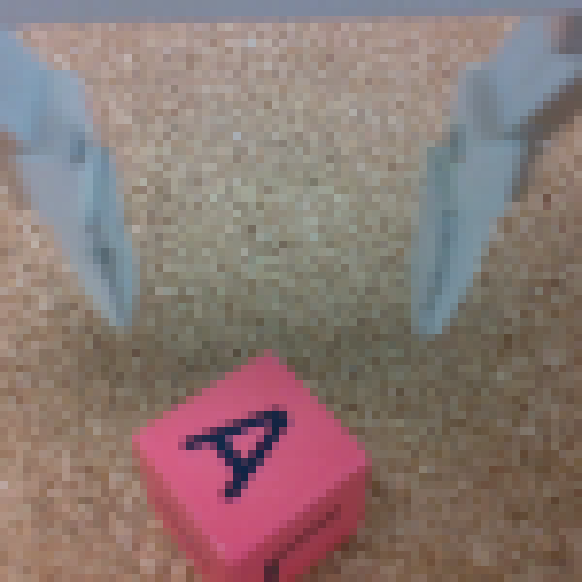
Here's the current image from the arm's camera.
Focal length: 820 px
Input: Let me know the depth of the surface at (570, 337). Tell me briefly.
Output: Close to 22.8 cm.
Input: Give the depth of the surface at (34, 345) relative to the camera. Tell me briefly.
Output: Around 22.4 cm.
Input: Find the distance between the surface at (236, 446) and the camera. Tell me briefly.
Output: Somewhere near 16.6 cm.
Input: What is the distance between the surface at (236, 446) and the surface at (391, 174), measured point to point? Tell me briefly.
Output: Approximately 13.3 cm.
Input: Find the depth of the surface at (508, 430). Answer in a sentence.
Output: I'd estimate 20.9 cm.
